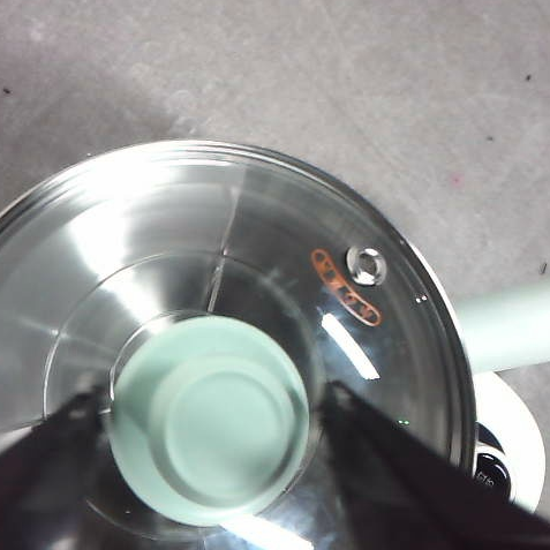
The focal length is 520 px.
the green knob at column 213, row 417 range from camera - 10.5 cm.
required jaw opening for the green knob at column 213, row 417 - 4.7 cm.
